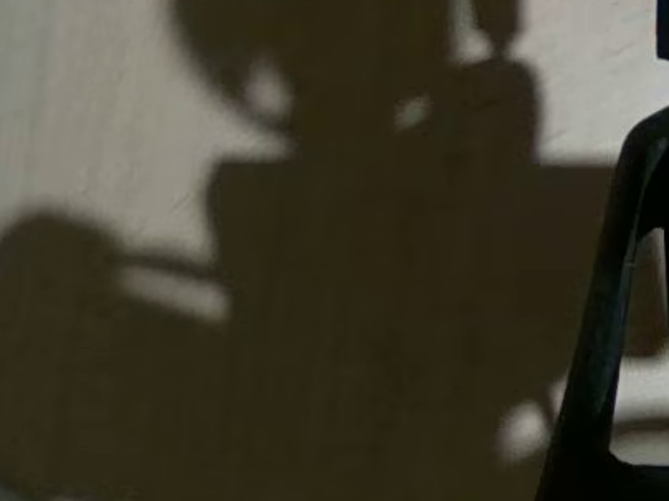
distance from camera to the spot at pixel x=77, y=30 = 36.2 cm.
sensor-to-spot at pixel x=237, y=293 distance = 34.9 cm.
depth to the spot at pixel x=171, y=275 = 35.5 cm.
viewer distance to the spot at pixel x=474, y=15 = 32.2 cm.
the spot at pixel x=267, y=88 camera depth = 34.3 cm.
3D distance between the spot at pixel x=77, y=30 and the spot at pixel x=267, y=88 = 6.3 cm.
